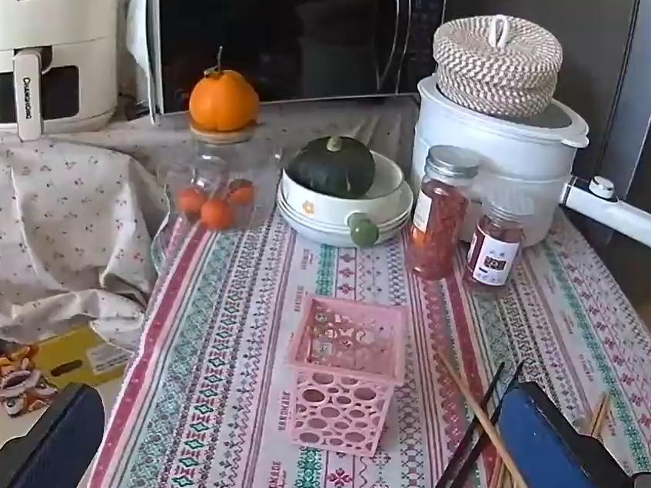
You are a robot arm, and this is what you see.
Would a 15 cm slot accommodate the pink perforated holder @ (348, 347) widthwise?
yes
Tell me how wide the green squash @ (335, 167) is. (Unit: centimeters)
10.2
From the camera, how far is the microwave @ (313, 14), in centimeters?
62.0
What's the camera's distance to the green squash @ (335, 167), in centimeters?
56.2
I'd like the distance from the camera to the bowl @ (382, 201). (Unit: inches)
21.5
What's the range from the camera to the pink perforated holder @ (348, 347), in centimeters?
38.2
